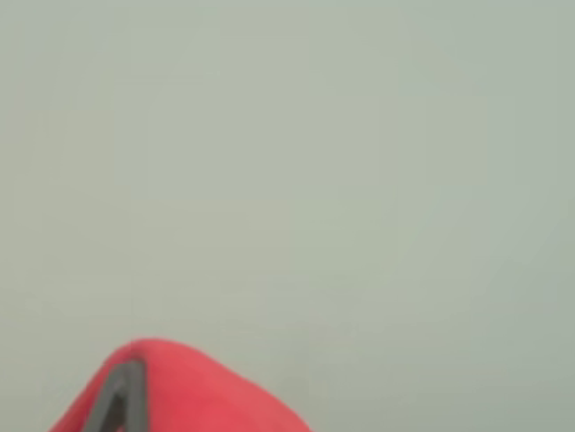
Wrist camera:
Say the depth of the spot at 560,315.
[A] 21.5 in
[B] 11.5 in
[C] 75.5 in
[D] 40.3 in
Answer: D
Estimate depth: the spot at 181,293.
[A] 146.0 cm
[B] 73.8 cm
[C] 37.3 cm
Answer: B
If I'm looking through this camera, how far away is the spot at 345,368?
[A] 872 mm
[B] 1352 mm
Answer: A
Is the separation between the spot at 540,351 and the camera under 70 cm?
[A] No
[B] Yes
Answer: A
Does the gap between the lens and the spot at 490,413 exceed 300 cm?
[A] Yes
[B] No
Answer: B
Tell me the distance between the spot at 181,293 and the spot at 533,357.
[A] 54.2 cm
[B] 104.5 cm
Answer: A
